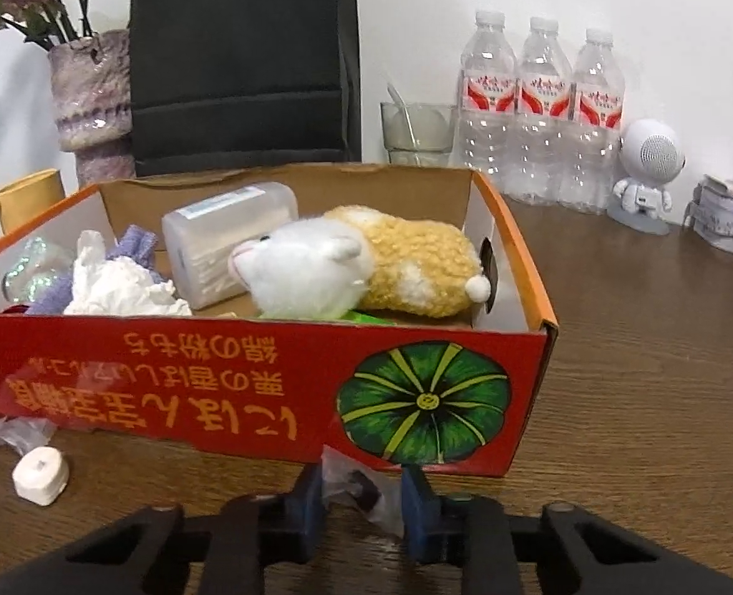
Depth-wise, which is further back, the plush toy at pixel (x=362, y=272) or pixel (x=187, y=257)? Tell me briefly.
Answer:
For the plush toy at pixel (x=362, y=272) versus pixel (x=187, y=257), the deeper object is pixel (x=187, y=257).
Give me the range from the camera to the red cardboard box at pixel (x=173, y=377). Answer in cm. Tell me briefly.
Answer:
From the lens, the red cardboard box at pixel (x=173, y=377) is about 15.9cm away.
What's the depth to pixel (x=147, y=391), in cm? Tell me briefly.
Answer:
The z-distance from the camera to pixel (x=147, y=391) is 16.5cm.
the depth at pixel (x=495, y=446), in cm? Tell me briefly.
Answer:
The depth of pixel (x=495, y=446) is 15.9cm.
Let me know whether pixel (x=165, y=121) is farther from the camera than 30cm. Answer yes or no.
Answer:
yes
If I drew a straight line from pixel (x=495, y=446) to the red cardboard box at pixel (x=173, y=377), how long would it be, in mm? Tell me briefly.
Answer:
The 3D distance between pixel (x=495, y=446) and the red cardboard box at pixel (x=173, y=377) comes to 122mm.
